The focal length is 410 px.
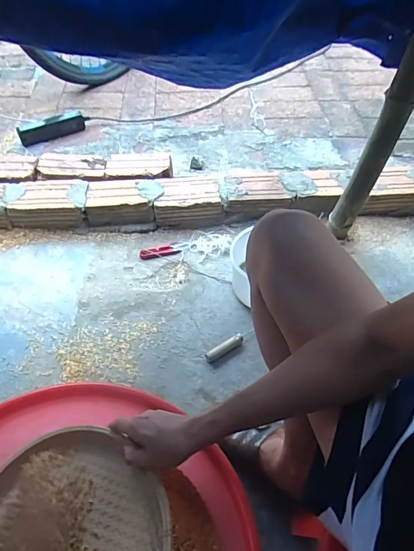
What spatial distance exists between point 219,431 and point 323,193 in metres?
0.746

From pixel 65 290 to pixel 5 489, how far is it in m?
0.454

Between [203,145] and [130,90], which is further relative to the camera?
[130,90]

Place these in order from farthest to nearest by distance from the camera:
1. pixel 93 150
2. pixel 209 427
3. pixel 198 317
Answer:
pixel 93 150 → pixel 198 317 → pixel 209 427

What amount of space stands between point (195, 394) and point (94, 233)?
48.8 cm

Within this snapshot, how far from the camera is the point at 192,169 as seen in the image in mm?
1163

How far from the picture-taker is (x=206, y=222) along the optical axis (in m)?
1.028

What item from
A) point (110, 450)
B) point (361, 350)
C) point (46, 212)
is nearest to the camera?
point (361, 350)

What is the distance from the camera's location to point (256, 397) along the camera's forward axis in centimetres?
42.4

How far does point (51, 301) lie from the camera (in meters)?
0.878

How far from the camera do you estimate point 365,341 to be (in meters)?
0.382

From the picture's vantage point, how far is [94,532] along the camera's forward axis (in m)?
0.456

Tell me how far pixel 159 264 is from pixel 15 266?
1.086 feet

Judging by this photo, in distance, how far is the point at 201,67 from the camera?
60.7cm

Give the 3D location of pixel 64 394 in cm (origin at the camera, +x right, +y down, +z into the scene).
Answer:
(-20.7, 17.3, 59.0)

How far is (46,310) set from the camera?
86.1cm

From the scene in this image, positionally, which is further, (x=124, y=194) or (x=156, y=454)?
(x=124, y=194)

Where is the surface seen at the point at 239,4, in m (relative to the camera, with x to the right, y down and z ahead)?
(0.051, -0.425, 0.639)

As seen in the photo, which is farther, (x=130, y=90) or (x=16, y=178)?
(x=130, y=90)

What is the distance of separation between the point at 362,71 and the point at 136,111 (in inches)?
35.56

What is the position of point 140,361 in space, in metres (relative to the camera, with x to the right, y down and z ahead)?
(-0.130, 0.167, 0.791)

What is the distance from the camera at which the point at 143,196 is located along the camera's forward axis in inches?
38.90

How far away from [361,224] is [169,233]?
484 mm
